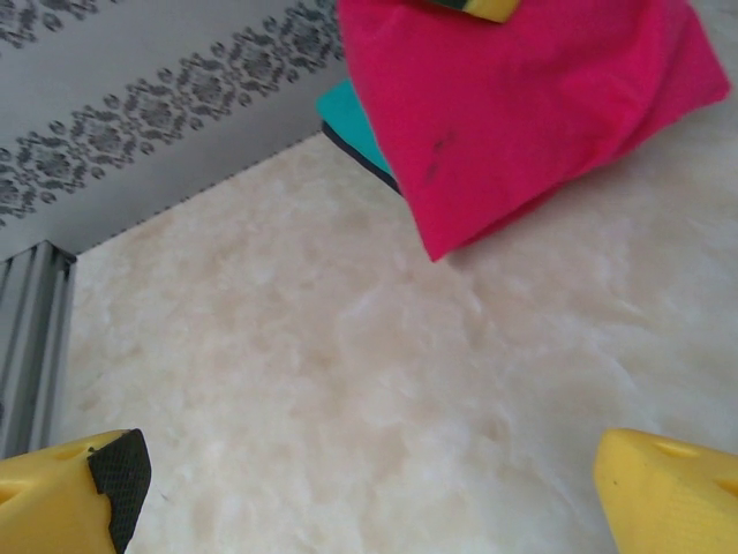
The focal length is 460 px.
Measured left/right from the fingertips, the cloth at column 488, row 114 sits 6.8cm to the right.
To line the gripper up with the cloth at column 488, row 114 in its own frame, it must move 4.6cm up.
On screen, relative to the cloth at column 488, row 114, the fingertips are lower.
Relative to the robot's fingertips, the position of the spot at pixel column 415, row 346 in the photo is higher.
